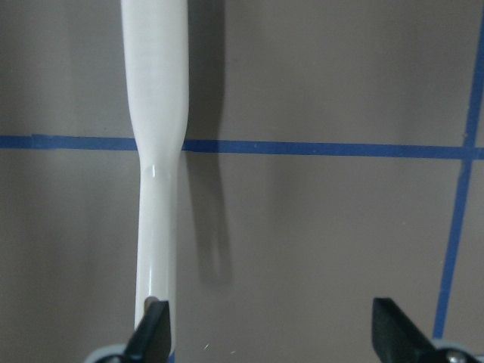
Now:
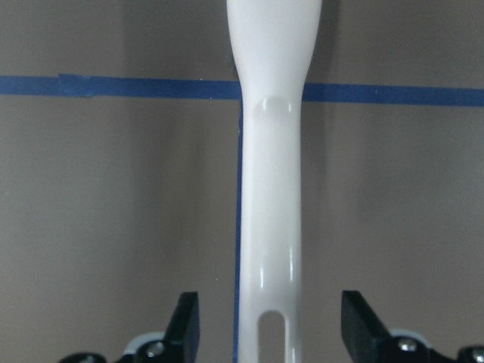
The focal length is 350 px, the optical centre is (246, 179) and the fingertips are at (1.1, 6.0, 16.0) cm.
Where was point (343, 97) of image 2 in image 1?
[232, 150]
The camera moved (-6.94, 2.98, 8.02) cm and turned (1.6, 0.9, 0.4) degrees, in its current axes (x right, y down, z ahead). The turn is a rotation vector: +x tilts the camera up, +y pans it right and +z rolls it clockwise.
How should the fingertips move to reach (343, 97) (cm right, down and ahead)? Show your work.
In image 1: (232, 150)
Lens distortion: small
Without the rotation = (232, 150) rotated by (-1.6, -0.9, -0.4) degrees = (226, 160)
Disparity in x = 226 - 343 = -117 px
Pixels from centre = 226 - 246 = -20 px
Depth = (focal length * move right - pixels from centre * move ahead) / disparity = (350 * (-6.94) - (-20) * 8.02) / (-117) = (-2429 - (-160.4)) / (-117) = -2268.6 / (-117) = 19.4 cm
Right of the camera = (x - centre x) * depth / focal length = (343 - 246) * 19.4 / 350 = 5.4 cm
Down from the camera = (y - centre y) * depth / focal length = (97 - 179) * 19.4 / 350 = -4.5 cm
From the fingertips = (right, down, depth) - fingertips = (5.4, -4.5, 19.4) - (1.1, 6.0, 16.0) = (4.3, -10.5, 3.4) cm
Between the fingers? no
